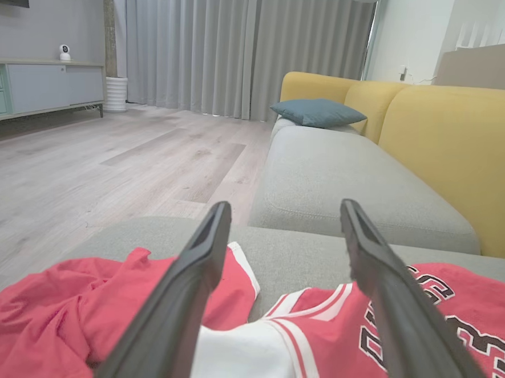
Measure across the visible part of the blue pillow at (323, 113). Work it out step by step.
Real size ≈ 54.3 cm
Endpoints: (278, 113), (361, 113)
Size in pixels = 361 - 278 = 83 px
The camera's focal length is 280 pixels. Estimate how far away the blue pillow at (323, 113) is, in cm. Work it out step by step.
Depth = focal length * real size / size in pixels = 280 * 54.3 / 83 = 183.2 cm
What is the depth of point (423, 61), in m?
1.87
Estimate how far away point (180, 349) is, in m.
0.06
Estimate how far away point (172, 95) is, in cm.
366.3
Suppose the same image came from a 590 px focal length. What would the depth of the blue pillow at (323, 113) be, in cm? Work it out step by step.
Depth = focal length * real size / size in pixels = 590 * 54.3 / 83 = 386.0 cm
